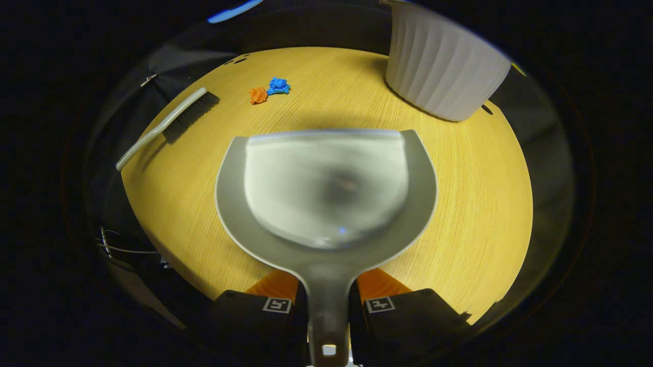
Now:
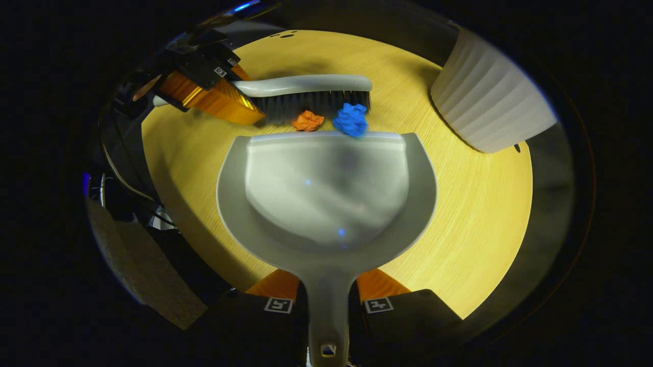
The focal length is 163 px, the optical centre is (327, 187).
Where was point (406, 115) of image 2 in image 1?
[368, 106]
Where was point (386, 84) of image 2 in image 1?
[342, 83]
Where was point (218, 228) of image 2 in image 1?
[208, 259]
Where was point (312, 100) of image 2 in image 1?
moved
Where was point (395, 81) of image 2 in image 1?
[349, 79]
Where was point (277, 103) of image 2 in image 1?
moved
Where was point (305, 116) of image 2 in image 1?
moved
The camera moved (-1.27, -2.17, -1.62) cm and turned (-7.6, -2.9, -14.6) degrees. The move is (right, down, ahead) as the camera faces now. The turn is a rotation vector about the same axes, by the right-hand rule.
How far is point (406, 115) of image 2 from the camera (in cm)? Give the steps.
In image 1: (368, 106)
Lens distortion: too large to triangulate
Depth by eye ≈ 22.0 cm
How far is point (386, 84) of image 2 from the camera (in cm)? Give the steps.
In image 1: (342, 83)
Lens distortion: too large to triangulate
Depth by eye ≈ 24.2 cm
